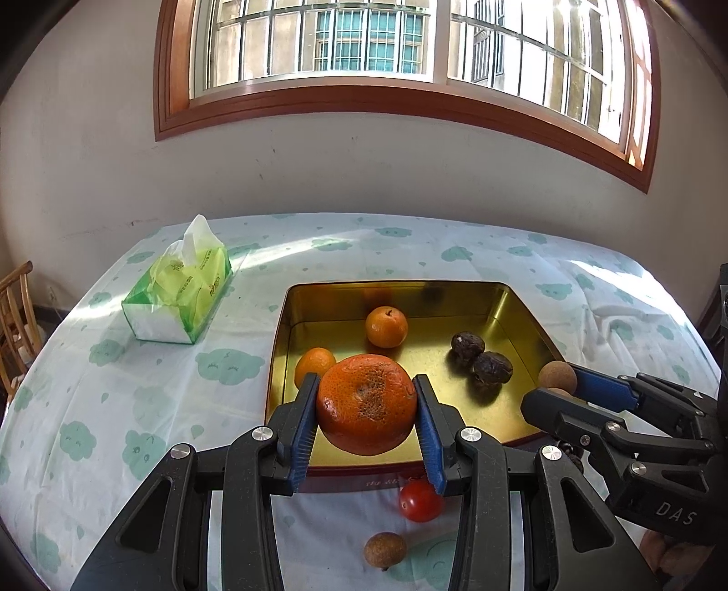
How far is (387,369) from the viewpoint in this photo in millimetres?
105

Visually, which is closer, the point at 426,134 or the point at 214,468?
the point at 214,468

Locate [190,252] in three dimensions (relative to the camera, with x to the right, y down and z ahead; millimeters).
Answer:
(-187, -60, 253)

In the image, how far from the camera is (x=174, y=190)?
0.612m

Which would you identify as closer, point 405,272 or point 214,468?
point 214,468

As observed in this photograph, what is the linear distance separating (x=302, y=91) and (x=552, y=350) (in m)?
0.664

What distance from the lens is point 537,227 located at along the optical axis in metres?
0.656

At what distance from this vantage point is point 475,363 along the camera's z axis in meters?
0.234

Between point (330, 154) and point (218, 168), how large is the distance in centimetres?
29.8

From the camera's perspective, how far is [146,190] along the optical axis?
60.1cm

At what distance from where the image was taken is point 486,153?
0.555 m

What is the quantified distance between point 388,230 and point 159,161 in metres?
0.689

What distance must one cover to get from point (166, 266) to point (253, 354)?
14.5 centimetres

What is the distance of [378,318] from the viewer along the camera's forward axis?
10.12 inches

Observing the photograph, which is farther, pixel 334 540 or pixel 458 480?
pixel 334 540

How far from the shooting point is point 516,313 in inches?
10.52

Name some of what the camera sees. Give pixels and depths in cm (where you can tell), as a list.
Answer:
- red tin (410, 291): 28.4 cm
- brown longan (385, 550)
- green tissue pack (180, 291): 24.4 cm
- cloud-print tablecloth (114, 387)
- red tomato (421, 501): 13.6 cm

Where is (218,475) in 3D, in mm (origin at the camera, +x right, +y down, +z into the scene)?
(-43, 49, 63)
